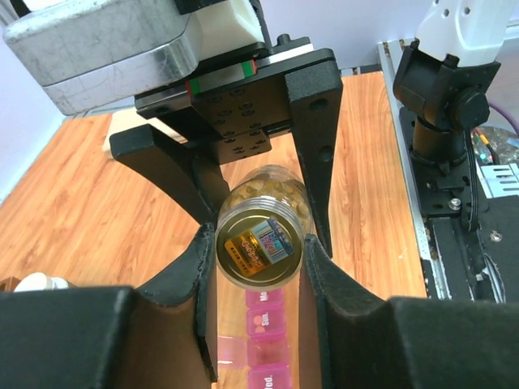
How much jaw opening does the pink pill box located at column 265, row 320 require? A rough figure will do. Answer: 0.03 m
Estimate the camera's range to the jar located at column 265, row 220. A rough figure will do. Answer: 0.13 m
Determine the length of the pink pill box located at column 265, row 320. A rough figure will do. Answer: 0.04 m
